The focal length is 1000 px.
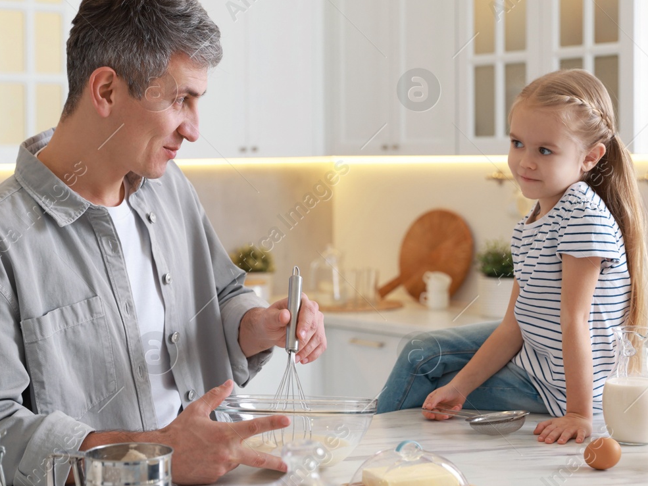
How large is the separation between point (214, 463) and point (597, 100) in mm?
933

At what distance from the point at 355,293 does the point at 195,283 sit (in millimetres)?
1991

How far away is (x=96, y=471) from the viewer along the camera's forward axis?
1.03 metres

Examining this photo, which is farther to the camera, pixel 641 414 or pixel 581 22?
pixel 581 22

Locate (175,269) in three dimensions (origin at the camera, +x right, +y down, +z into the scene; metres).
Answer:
(-0.26, 0.05, 1.75)

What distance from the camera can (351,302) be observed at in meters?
3.72

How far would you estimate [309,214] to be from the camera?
418 centimetres

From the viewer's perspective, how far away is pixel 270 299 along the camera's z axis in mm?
3868

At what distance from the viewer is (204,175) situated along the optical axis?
12.5ft

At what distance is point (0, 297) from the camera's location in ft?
4.51

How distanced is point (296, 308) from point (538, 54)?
1976mm

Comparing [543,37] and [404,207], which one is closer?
[543,37]

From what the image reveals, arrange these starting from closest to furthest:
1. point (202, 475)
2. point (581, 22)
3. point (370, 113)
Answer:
1. point (202, 475)
2. point (581, 22)
3. point (370, 113)

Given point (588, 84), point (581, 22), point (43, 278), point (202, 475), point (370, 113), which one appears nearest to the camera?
point (202, 475)

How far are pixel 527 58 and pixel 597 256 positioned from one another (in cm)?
173

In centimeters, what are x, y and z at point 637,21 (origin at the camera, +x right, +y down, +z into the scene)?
(90, -64, 291)

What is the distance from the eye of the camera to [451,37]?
3404mm

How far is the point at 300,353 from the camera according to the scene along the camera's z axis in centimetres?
153

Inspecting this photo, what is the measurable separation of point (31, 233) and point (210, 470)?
18.7 inches

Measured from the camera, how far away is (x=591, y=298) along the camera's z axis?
1596 millimetres

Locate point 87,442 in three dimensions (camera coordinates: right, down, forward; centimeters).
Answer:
(-30, 25, 128)

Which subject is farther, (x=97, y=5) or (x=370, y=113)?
(x=370, y=113)

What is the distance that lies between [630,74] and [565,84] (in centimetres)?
129
